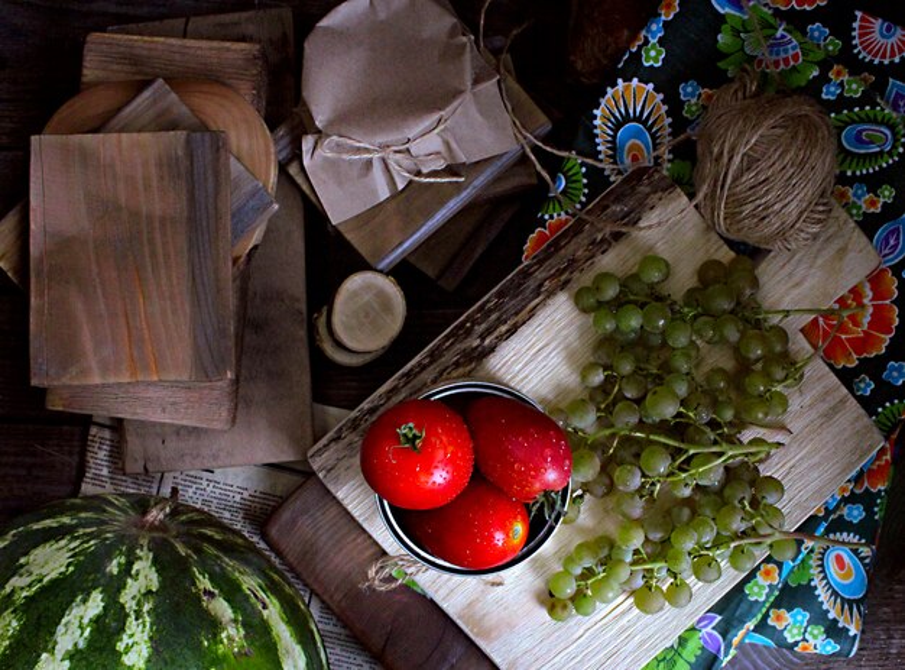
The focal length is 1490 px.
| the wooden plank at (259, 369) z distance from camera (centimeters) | 99.8 |
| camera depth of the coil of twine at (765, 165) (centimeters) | 86.6 |
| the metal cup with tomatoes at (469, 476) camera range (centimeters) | 83.1 |
